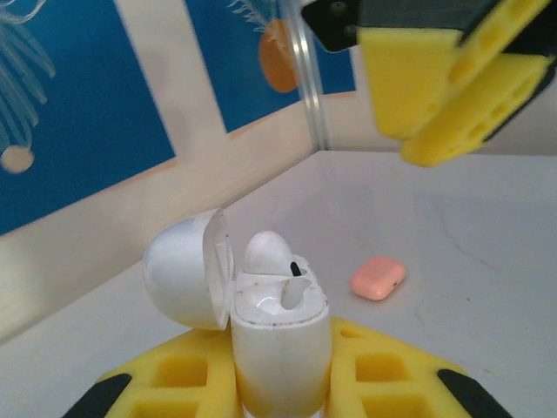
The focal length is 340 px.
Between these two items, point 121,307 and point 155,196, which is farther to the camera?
point 155,196

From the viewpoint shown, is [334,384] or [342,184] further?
[342,184]

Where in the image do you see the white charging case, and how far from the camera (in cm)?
(278, 334), 6.0 cm

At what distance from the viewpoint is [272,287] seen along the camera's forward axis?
0.238ft

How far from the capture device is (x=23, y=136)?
0.48 m

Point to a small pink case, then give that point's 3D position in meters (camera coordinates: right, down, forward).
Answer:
(379, 277), at (0.106, 0.073, 0.361)

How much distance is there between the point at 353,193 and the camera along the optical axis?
0.60 m

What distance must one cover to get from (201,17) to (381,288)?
0.59m

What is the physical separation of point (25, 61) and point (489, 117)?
575 mm

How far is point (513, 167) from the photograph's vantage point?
1.773ft

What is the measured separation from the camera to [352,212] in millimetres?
543

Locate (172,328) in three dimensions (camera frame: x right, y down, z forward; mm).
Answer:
(-126, 142, 404)

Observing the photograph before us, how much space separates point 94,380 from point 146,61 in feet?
1.61

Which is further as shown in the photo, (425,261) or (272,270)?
(425,261)

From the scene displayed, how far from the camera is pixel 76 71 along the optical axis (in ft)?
1.69

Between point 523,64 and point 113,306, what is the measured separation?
513 mm

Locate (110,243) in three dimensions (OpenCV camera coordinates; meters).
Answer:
(-0.284, 0.059, 0.576)

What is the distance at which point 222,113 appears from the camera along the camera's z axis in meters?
0.70

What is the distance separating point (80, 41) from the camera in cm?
51.5
